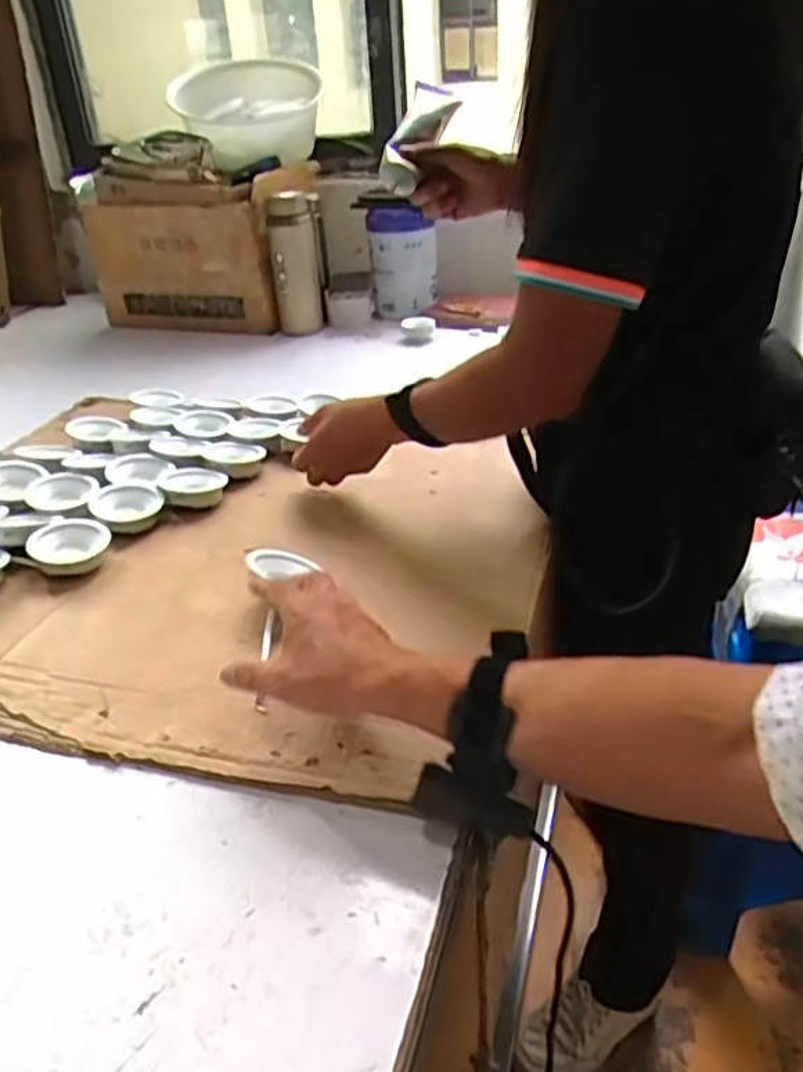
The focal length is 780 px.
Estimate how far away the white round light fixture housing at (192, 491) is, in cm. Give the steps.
Edge pixels: (156, 482), (225, 489)
True span ≈ 7.6 cm
Span in the image = √((225 - 156)² + (489 - 482)²) = 69 px
Distance = focal length · true span / span in the image = 780 · 7.6 / 69 = 85.9 cm
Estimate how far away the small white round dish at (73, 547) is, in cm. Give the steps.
Edge pixels: (24, 547), (109, 547)
True span ≈ 8.4 cm
Span in the image = 109 - 24 = 85 px
Distance = focal length · true span / span in the image = 780 · 8.4 / 85 = 77.1 cm
